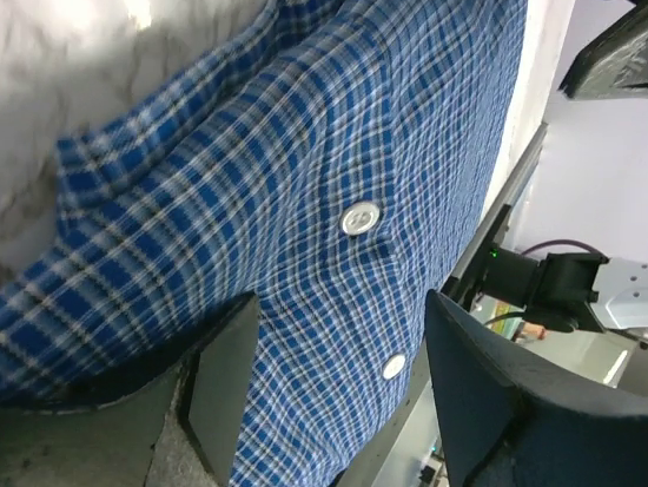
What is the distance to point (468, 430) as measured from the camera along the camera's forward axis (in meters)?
0.10

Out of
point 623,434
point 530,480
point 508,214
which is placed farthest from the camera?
point 508,214

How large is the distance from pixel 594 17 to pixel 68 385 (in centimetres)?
72.5

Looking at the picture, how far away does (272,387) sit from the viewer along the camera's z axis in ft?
0.52

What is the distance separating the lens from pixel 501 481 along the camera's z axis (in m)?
0.08

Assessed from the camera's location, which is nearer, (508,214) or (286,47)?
(286,47)

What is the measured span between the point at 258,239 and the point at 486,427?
6.6cm

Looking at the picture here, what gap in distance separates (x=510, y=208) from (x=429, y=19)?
0.51 metres

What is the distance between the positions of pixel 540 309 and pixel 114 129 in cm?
52.0

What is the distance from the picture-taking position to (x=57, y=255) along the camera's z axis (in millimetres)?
86

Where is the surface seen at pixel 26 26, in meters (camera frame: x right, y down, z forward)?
(-0.049, -0.036, 0.078)

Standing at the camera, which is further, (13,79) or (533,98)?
(533,98)

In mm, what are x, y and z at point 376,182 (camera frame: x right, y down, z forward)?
(17, -20, 148)

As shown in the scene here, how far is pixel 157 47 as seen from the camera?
9.9 centimetres

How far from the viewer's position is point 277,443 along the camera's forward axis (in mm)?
168

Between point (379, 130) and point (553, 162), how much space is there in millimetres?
734

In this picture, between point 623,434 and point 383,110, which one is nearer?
point 623,434

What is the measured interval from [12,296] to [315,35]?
0.305 ft

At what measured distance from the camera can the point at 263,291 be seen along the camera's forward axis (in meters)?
0.14

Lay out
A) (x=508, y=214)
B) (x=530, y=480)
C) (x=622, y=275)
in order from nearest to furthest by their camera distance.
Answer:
(x=530, y=480), (x=622, y=275), (x=508, y=214)

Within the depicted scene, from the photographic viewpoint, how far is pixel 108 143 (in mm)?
93

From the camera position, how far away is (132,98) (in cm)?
9.9

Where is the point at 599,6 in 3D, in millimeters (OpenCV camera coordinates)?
(358, -308, 582)
